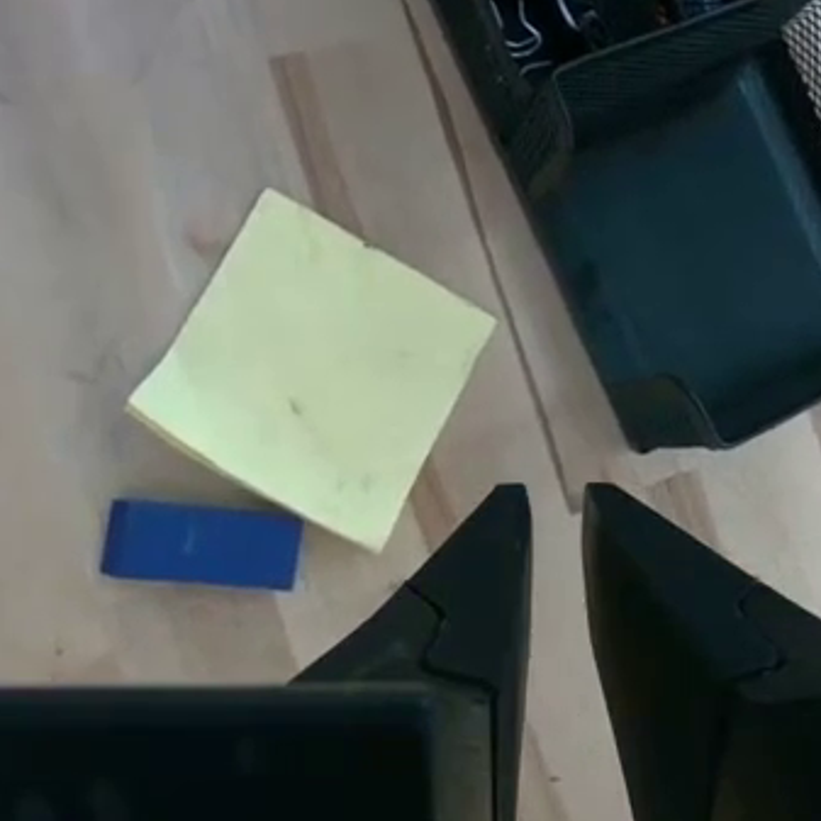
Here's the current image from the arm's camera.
To grasp the yellow sticky note, the gripper must open about 8 centimetres.
Seen from the camera, the yellow sticky note lies at a depth of 22 centimetres.
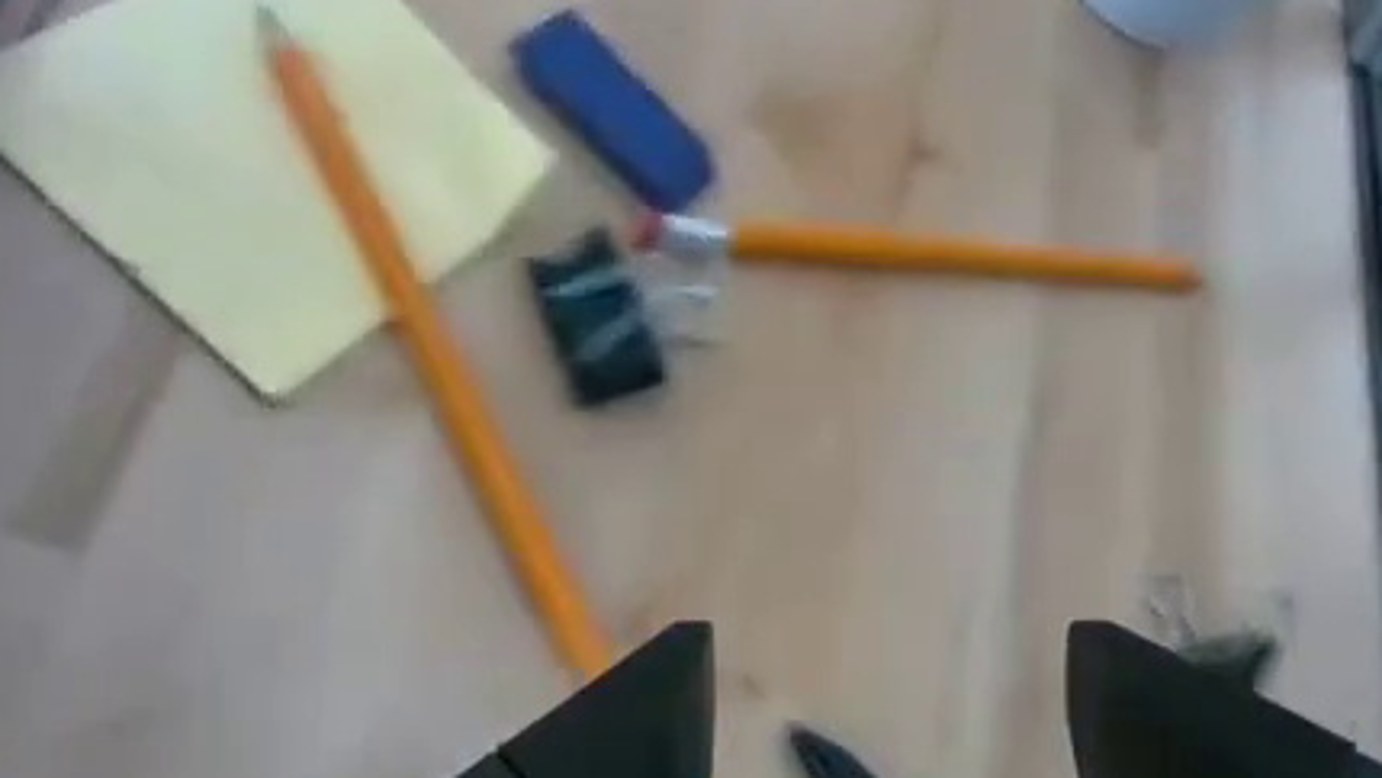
To grasp the small black binder clip, the gripper must open about 2 centimetres.
Seen from the camera, the small black binder clip lies at a depth of 21 centimetres.
